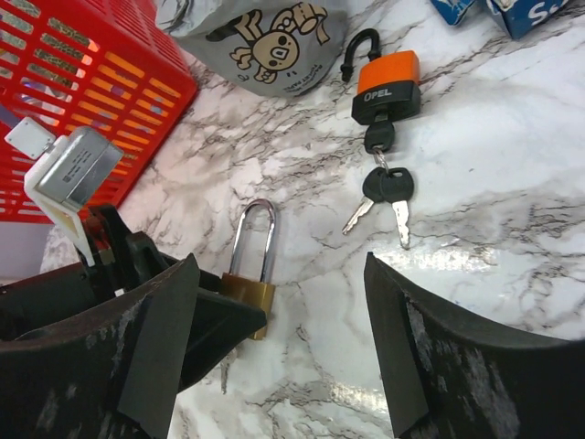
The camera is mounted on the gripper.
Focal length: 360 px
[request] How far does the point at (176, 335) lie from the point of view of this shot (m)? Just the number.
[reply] 0.122
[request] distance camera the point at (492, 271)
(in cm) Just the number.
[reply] 19.9
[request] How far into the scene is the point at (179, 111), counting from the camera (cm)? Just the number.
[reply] 43.1
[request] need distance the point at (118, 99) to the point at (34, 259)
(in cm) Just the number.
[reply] 46.8
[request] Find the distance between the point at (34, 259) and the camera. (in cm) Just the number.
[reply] 67.2
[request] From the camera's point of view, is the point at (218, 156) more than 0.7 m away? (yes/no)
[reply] no
